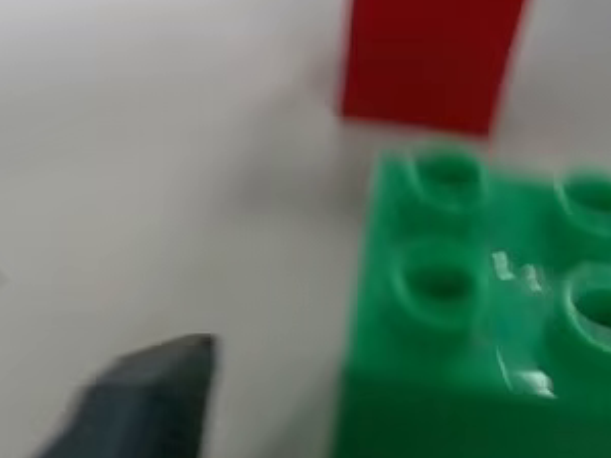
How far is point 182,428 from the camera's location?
87mm

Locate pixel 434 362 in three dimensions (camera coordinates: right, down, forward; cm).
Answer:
(1.2, 1.3, 7.6)

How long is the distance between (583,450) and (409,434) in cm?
1.8

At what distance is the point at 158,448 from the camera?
7.7 cm

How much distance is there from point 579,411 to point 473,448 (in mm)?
12

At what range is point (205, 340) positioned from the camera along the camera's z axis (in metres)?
0.108

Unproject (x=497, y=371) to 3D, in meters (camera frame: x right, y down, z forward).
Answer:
(0.018, 0.014, 0.075)

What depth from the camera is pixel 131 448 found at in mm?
72

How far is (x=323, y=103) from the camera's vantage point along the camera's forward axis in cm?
17.8

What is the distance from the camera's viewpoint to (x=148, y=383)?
0.082 meters

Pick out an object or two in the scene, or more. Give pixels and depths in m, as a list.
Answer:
- green cube (499,362): 0.076 m

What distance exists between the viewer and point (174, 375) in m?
0.086

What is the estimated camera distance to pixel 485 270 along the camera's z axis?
8.0 centimetres

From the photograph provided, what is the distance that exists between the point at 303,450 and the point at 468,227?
0.040 metres
